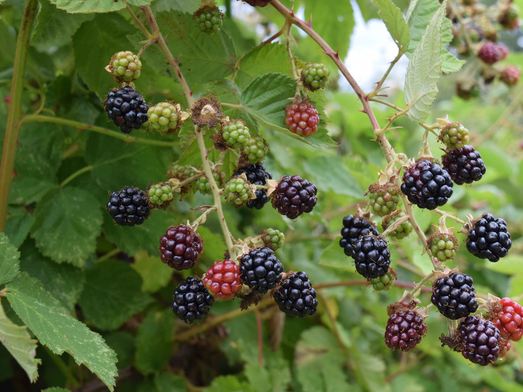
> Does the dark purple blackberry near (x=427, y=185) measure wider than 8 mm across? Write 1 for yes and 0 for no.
1
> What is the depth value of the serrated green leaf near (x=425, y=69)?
210 mm
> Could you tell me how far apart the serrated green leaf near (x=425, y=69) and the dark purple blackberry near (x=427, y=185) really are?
49 mm
